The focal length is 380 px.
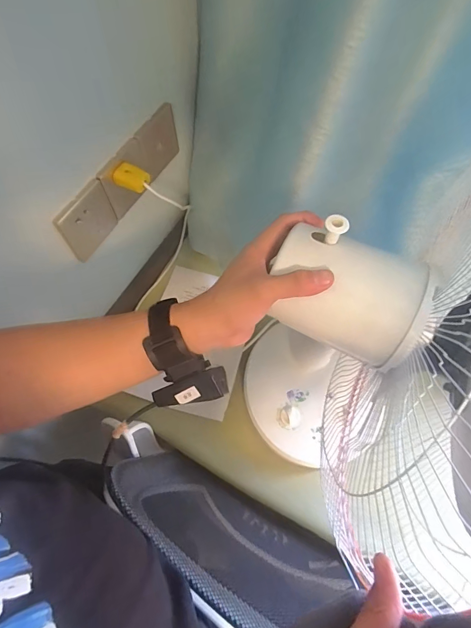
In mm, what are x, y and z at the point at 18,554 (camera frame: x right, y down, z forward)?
(-139, 155, 244)

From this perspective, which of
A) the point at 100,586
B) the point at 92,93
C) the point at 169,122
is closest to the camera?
the point at 100,586

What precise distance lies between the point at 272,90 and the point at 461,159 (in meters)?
0.24

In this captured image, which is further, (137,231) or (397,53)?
(137,231)

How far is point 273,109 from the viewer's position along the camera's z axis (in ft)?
1.55

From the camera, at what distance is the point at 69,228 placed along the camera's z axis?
18.99 inches

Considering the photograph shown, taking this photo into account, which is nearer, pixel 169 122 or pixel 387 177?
pixel 387 177

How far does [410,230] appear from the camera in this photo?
20.11 inches

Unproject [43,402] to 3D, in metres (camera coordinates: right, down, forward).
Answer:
(-0.170, 0.079, 0.336)

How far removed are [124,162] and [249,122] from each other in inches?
7.01

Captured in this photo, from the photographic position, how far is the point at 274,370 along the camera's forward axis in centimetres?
64.1

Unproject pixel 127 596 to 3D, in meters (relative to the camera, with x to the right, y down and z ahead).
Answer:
(-0.080, 0.211, 0.282)

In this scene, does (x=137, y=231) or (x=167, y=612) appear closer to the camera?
(x=167, y=612)

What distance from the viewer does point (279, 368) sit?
0.64m

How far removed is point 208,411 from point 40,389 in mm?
326

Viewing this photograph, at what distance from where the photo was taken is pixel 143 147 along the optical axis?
1.762ft

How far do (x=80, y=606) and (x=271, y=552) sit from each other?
1.518 ft

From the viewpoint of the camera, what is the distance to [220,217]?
2.175ft

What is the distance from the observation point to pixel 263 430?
1.996 ft

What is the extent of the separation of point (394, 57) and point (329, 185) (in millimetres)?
158

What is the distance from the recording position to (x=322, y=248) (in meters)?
0.33

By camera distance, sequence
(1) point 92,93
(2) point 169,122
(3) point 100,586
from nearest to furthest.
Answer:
(3) point 100,586 < (1) point 92,93 < (2) point 169,122

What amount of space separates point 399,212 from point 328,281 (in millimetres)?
270
